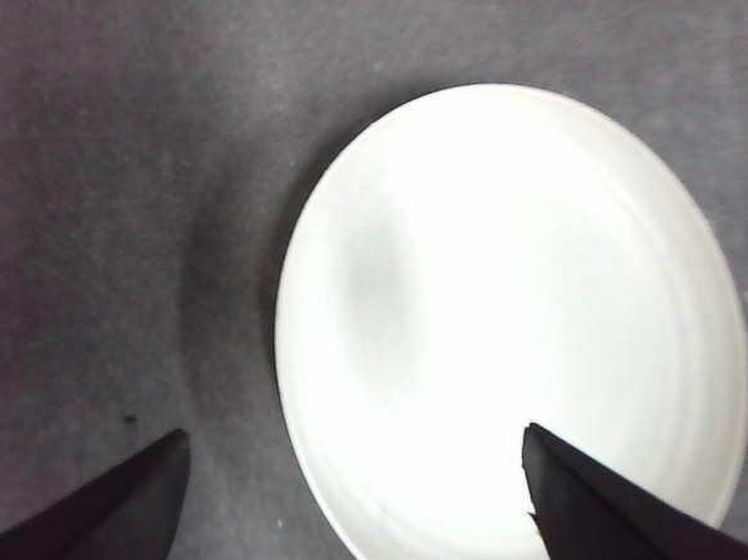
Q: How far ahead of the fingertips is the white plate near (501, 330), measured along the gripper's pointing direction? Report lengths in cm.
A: Around 11.5 centimetres.
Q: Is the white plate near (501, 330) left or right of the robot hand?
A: Right.
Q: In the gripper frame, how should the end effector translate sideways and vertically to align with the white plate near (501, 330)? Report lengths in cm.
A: Right: 5.8 centimetres, down: 2.2 centimetres.
